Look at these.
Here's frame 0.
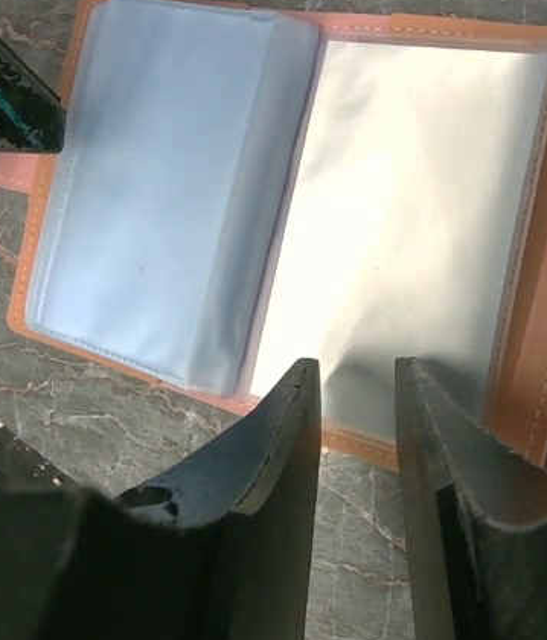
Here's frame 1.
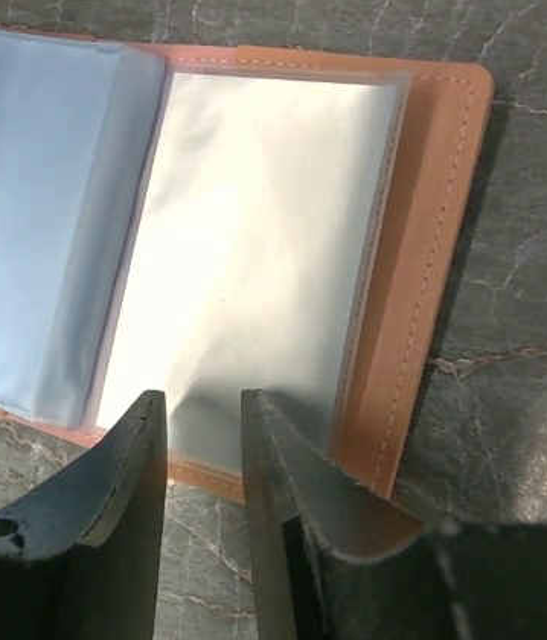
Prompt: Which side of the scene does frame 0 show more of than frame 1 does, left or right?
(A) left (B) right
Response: (A)

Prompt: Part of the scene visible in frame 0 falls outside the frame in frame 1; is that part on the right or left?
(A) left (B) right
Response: (A)

